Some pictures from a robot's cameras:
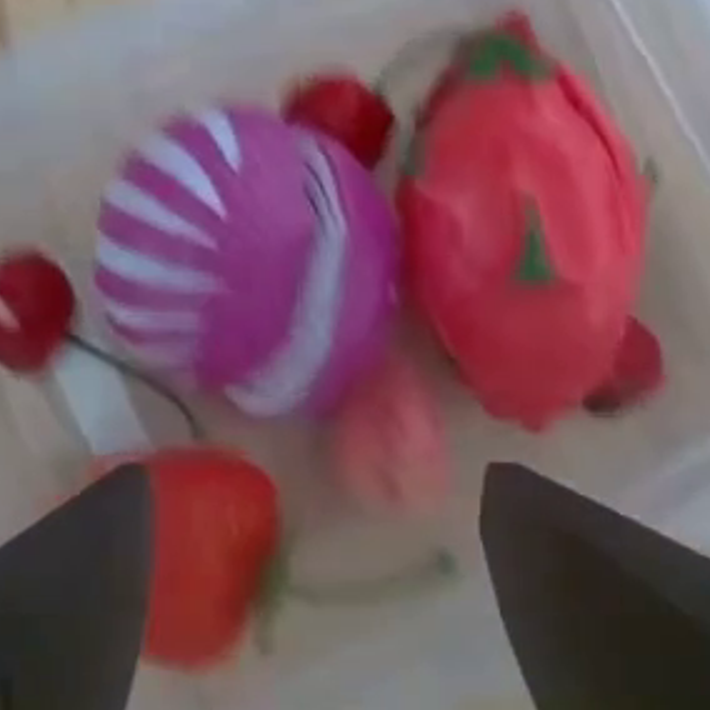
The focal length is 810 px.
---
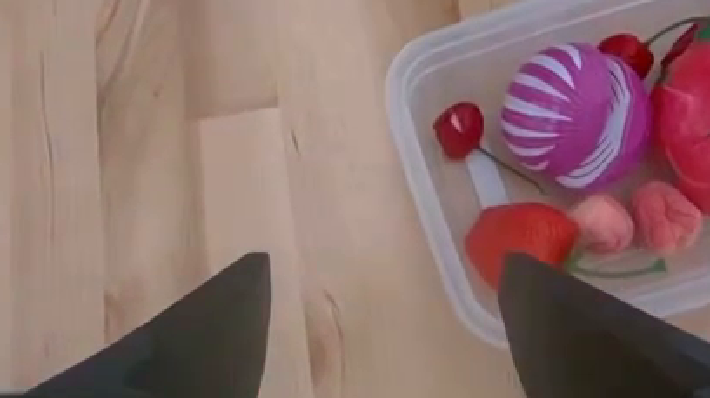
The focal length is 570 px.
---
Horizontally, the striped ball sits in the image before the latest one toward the left.
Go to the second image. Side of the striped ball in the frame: right.
